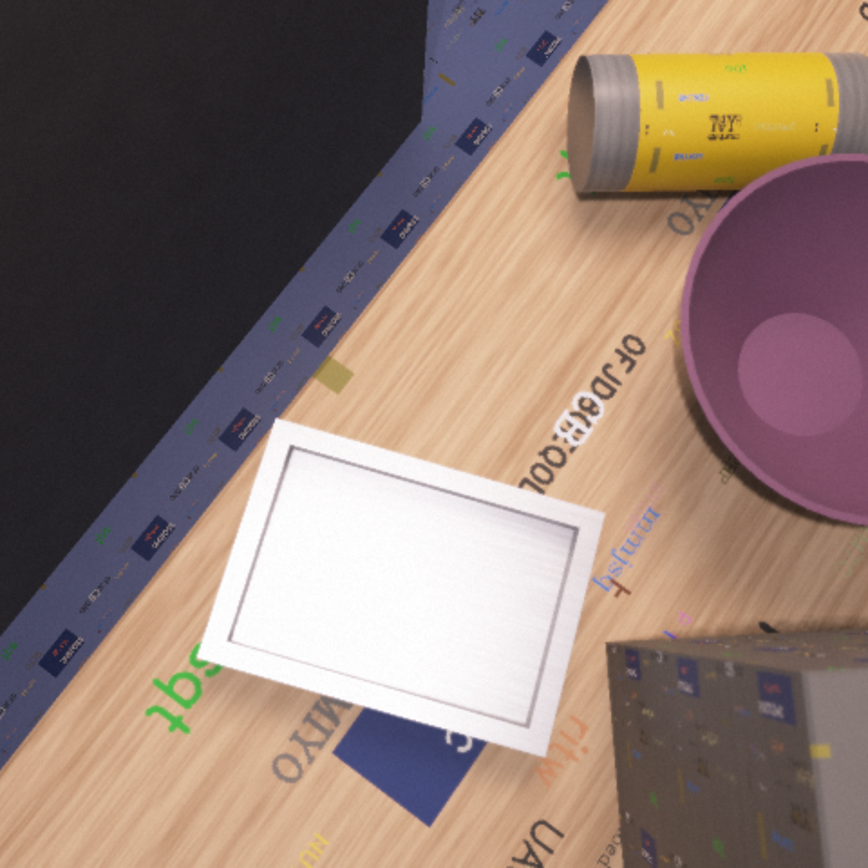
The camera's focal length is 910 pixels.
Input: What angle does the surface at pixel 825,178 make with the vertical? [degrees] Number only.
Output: 25
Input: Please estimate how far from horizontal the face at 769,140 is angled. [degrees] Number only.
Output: 44
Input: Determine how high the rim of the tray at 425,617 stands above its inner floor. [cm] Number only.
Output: 1.0
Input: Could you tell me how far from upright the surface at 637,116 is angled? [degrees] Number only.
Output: 66
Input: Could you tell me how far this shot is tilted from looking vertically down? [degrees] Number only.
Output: 11
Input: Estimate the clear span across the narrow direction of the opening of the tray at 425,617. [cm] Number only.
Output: 6.5
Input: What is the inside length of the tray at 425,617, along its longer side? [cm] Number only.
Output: 9.8
